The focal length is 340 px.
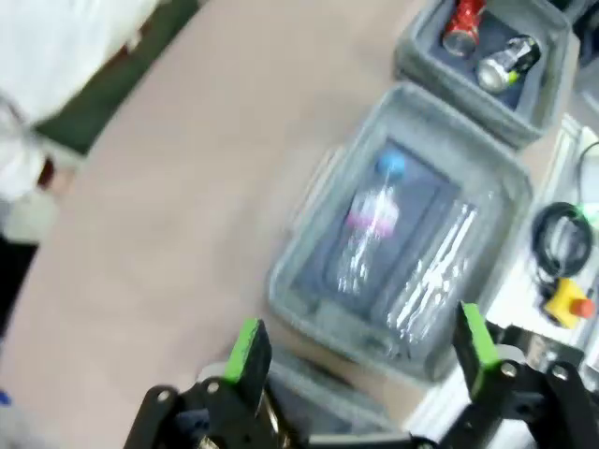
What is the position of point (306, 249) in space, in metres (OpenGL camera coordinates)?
(0.008, -0.023, -0.394)

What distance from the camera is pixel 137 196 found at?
0.427 meters

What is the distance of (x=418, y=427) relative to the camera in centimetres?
52.2

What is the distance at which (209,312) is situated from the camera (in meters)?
0.413

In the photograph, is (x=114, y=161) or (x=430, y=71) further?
(x=114, y=161)

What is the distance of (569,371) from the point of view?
7.4cm

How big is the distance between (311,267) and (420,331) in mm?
150

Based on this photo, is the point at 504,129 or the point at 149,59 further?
the point at 149,59

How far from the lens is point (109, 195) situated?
1.404 ft

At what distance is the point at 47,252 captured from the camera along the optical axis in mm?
422

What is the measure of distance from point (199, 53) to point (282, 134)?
187 mm

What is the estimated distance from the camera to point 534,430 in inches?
2.99

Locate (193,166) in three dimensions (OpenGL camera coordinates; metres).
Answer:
(-0.141, 0.084, -0.429)

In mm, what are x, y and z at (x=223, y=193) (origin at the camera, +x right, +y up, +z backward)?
(-98, 47, -426)

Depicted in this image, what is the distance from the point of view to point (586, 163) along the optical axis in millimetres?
524

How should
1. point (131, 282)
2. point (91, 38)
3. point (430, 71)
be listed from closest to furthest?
point (91, 38), point (430, 71), point (131, 282)

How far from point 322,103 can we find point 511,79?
277 millimetres

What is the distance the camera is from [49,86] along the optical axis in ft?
0.999

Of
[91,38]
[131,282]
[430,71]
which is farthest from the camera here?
[131,282]

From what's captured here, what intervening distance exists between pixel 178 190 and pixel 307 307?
224 mm

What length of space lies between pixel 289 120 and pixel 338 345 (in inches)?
11.32

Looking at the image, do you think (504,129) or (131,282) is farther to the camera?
(131,282)
